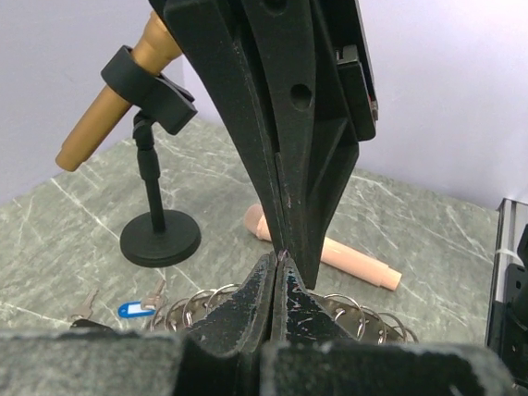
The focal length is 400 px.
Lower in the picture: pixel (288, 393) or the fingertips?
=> Pixel (288, 393).
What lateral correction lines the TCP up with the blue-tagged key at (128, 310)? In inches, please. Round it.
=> Left 8 inches.
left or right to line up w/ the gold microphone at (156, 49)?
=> Left.
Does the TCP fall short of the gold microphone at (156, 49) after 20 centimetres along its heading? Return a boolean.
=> True
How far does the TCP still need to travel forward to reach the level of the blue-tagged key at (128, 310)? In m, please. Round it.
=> 0.13 metres.
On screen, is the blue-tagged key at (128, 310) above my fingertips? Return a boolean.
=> False.
